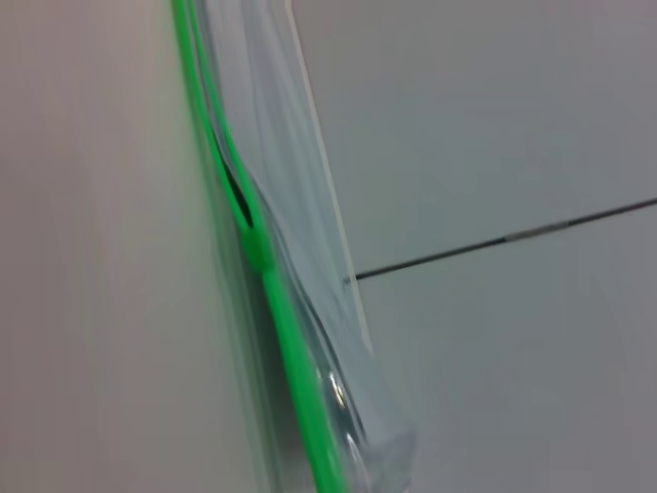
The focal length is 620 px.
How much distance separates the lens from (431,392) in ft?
1.46

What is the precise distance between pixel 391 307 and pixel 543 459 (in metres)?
0.14

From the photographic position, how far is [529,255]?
0.44 meters

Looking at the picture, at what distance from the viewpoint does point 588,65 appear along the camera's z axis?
457mm

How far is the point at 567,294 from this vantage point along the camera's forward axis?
0.43m

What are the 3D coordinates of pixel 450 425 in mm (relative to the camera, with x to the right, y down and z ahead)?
(81, 125, 439)

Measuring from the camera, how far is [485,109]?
1.526ft

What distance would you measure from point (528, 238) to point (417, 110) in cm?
12.8

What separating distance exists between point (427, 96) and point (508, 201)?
0.10 metres

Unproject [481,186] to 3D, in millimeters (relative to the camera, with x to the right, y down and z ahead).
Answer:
(107, -45, 455)

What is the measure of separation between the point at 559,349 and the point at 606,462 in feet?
0.26

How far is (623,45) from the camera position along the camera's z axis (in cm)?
45.3

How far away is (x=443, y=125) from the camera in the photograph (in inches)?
18.48

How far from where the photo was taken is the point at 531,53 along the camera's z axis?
465 millimetres

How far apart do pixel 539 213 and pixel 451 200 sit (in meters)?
0.06

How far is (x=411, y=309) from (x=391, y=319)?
0.053 ft

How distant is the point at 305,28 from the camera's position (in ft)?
1.68

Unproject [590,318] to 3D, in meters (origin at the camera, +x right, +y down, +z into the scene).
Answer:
(0.175, 0.049, 0.429)
